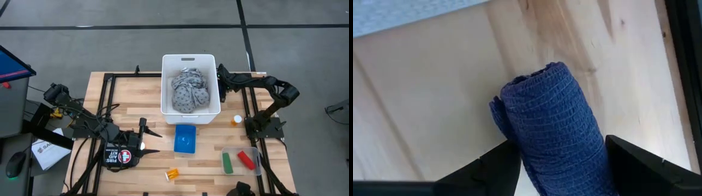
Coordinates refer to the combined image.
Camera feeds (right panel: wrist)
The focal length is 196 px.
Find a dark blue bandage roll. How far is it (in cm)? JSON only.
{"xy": [551, 132], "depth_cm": 8.3}
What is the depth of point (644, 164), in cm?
7.0
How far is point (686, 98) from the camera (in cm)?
13.3
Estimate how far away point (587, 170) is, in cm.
8.6
